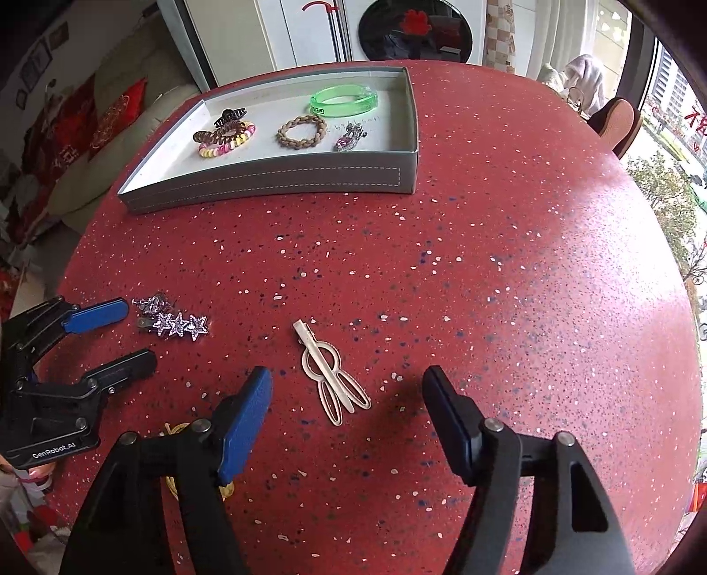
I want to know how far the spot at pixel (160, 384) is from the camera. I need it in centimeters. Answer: 14.2cm
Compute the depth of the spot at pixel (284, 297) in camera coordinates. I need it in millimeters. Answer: 156mm
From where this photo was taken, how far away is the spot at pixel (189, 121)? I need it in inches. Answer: 10.5in
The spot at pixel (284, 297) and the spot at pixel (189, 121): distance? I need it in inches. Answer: 12.8in
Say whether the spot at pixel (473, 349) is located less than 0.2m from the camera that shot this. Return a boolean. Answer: true
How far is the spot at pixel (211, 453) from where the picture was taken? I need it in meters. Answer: 0.062m
